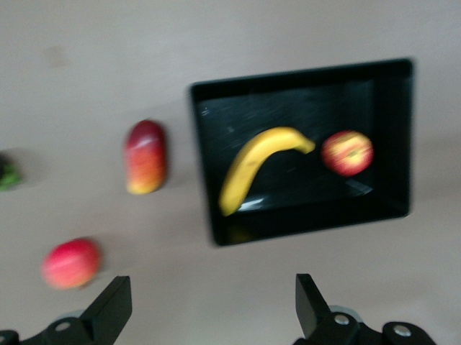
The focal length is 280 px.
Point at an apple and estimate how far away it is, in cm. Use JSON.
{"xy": [346, 154], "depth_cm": 44.0}
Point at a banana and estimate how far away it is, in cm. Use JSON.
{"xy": [276, 139], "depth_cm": 45.5}
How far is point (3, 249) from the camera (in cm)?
49.3
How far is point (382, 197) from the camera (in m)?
0.500
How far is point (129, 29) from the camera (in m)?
0.428
